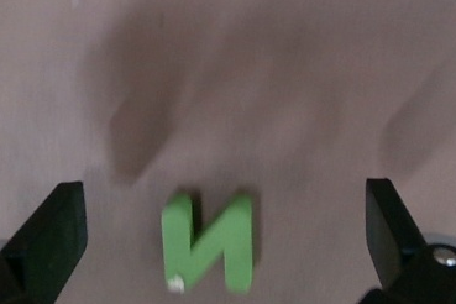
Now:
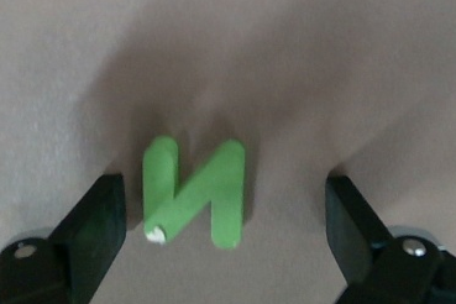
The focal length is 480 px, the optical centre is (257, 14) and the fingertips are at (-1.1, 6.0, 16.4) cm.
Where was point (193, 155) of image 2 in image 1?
[206, 210]
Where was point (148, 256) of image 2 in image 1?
[171, 302]
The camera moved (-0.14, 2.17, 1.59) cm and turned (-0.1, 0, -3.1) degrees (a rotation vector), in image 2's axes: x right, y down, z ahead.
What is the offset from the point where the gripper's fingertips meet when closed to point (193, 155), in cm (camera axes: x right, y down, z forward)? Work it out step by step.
Same point in image 1: (206, 210)
Lens distortion: small
Corrected for the turn = (206, 210) rotated by (0.1, 0, 3.1) degrees = (196, 206)
Disparity in y = 206 − 155 = 51 px
Pixels from centre = 206 − 14 = 192 px
Depth = (focal length × move down − pixels from centre × move ahead) ÷ disparity = (480 × 2.17 − 192 × 1.59) ÷ 51 = (1041.6 − 305.28) ÷ 51 = 736.32 ÷ 51 = 14.4 cm
Right of the camera = (x − centre x) × depth ÷ focal length = (193 − 257) × 14.4 ÷ 480 = -1.9 cm
Down from the camera = (y − centre y) × depth ÷ focal length = (155 − 14) × 14.4 ÷ 480 = 4.2 cm
Offset = (right, down, depth) − fingertips = (-1.9, 4.2, 14.4) − (-1.1, 6.0, 16.4) = (-0.8, -1.8, -2.0) cm
Is that point where the fingertips would close? no
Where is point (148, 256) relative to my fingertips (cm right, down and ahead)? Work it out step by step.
Same point in image 1: (171, 302)
Lens distortion: small
Corrected for the turn = (171, 302) rotated by (0.1, 0, 3.1) degrees = (156, 296)
Disparity in y = 296 − 256 = 40 px
Pixels from centre = 296 − 14 = 282 px
Depth = (focal length × move down − pixels from centre × move ahead) ÷ disparity = (480 × 2.17 − 282 × 1.59) ÷ 40 = (1041.6 − 448.38) ÷ 40 = 593.22 ÷ 40 = 14.8 cm
Right of the camera = (x − centre x) × depth ÷ focal length = (148 − 257) × 14.8 ÷ 480 = -3.4 cm
Down from the camera = (y − centre y) × depth ÷ focal length = (256 − 14) × 14.8 ÷ 480 = 7.5 cm
Offset = (right, down, depth) − fingertips = (-3.4, 7.5, 14.8) − (-1.1, 6.0, 16.4) = (-2.3, 1.5, -1.6) cm
Is that point where the fingertips would close? maybe
